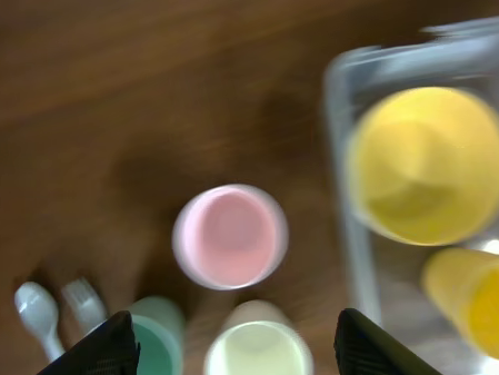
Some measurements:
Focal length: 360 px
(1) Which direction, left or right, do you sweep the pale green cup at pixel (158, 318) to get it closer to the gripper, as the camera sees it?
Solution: right
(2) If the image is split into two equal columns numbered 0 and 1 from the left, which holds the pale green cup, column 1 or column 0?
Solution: column 0
